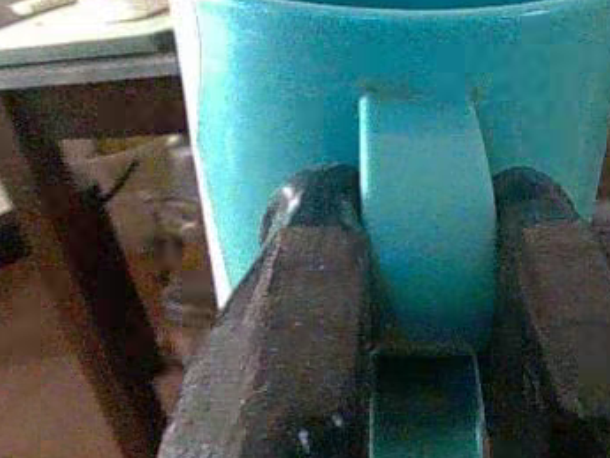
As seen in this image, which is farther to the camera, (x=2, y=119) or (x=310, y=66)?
(x=2, y=119)

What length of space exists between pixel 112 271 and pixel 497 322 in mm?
1029

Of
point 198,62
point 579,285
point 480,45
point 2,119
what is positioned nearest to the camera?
point 579,285

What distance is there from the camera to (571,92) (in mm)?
101

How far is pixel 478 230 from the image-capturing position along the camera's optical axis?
7.6cm

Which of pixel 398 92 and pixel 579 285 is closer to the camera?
pixel 579 285

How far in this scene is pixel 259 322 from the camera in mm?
66

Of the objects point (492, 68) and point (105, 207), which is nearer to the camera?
point (492, 68)

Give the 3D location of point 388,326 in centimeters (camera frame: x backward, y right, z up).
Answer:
(-7.8, 0.9, -1.1)

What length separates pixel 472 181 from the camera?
0.079 meters

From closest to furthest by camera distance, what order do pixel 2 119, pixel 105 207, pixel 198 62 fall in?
1. pixel 198 62
2. pixel 2 119
3. pixel 105 207

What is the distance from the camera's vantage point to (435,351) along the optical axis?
80 millimetres

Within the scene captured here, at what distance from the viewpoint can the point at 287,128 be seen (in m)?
0.102

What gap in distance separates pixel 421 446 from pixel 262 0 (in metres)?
0.061

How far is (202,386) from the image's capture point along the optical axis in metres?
0.063

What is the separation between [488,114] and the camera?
0.313 ft

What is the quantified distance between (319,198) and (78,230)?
0.962 m

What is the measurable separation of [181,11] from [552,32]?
0.185 ft

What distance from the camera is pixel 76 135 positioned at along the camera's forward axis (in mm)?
889

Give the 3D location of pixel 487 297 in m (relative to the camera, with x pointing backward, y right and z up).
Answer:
(-0.076, 0.020, -0.007)

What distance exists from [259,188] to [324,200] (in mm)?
29

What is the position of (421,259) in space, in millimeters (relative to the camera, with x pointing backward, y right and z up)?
(-77, 13, -3)

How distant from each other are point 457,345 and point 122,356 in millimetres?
1065
